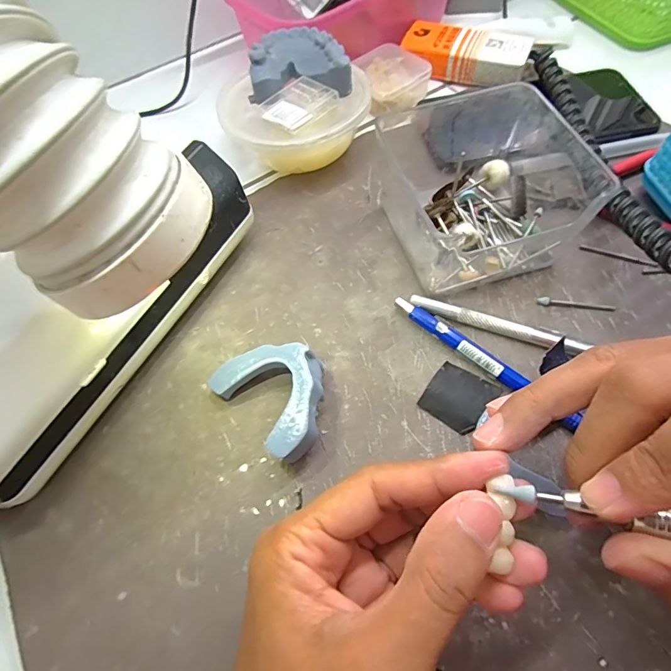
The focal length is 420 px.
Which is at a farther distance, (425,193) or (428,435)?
(425,193)

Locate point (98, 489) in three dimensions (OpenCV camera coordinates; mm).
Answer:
(-117, 76, 210)

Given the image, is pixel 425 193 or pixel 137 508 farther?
pixel 425 193

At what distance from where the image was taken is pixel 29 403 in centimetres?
18.0

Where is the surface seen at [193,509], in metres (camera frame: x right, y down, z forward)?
(-0.068, 0.083, 0.203)

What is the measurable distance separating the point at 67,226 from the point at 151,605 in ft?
0.53

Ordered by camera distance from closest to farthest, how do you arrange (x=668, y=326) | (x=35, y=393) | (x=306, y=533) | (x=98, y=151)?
(x=98, y=151) → (x=306, y=533) → (x=35, y=393) → (x=668, y=326)

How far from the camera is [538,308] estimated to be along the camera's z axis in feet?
0.80

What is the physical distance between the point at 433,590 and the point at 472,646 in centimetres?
8.6

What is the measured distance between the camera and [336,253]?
0.27 metres

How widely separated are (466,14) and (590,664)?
492 mm

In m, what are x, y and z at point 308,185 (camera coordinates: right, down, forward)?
(-0.019, -0.107, 0.303)

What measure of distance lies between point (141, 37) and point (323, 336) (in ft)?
1.48

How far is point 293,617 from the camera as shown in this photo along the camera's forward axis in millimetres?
129

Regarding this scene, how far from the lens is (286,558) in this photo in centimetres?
13.9

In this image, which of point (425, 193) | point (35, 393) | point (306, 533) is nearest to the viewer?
point (306, 533)

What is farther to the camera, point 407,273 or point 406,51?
point 406,51

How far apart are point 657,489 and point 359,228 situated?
21.4 cm

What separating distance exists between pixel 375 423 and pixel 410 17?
0.34 m

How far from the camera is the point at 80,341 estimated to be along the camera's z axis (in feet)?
0.62

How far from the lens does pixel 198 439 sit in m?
0.22

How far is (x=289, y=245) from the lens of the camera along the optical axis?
0.909 ft

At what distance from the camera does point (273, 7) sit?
363 millimetres
